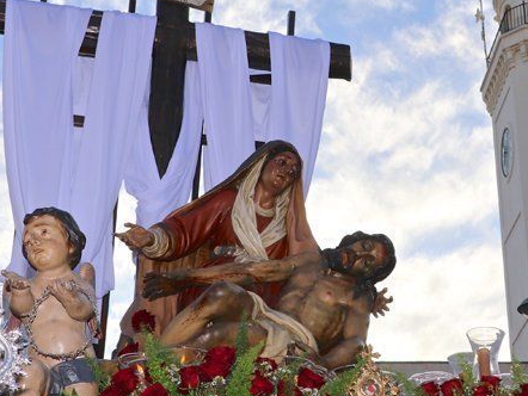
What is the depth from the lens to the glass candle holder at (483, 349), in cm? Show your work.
Edge pixels: (485, 326), (485, 376)
True span parallel to the image plane ≈ 27.9 cm
Span in pixels = 376 − 326 = 50 px
Focal length ≈ 1200 px
Distance = focal length × true span ÷ span in pixels = 1200 × 27.9 ÷ 50 = 669.6 cm
